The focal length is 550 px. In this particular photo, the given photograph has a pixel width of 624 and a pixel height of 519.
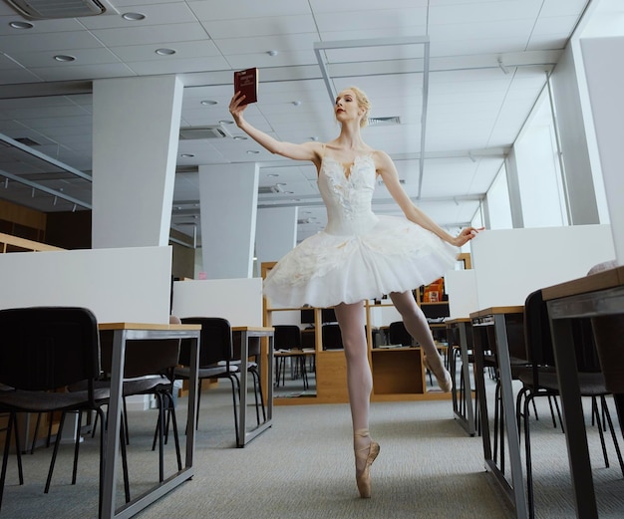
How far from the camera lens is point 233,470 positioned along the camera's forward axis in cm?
275

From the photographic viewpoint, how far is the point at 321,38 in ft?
18.8

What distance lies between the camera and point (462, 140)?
9016 mm

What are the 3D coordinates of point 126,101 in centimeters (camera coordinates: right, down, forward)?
(-216, -184, 636)

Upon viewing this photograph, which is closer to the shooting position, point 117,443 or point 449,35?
point 117,443

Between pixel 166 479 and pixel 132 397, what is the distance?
3679 mm

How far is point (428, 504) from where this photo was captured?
2070mm

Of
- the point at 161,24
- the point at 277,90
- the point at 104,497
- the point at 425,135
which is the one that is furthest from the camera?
the point at 425,135

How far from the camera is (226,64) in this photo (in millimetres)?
6227

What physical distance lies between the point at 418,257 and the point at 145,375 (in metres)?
1.66

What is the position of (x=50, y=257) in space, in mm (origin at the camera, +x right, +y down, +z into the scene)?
(-1490, -11, 3121)

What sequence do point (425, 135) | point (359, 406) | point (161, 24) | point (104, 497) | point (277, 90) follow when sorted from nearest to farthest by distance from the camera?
point (104, 497) → point (359, 406) → point (161, 24) → point (277, 90) → point (425, 135)

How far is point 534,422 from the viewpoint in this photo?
3.72 meters

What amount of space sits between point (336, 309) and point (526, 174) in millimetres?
7766

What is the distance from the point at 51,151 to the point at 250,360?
5191mm

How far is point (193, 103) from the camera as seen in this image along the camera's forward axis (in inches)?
283

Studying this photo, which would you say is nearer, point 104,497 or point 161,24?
point 104,497

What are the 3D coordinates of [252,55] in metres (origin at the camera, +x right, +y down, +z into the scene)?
(-0.65, -2.25, 6.05)

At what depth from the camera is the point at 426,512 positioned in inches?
77.7

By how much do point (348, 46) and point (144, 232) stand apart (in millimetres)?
2949

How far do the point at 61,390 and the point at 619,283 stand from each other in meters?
3.73

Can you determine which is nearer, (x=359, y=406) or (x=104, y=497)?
(x=104, y=497)

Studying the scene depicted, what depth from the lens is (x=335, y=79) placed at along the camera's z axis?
21.7 feet
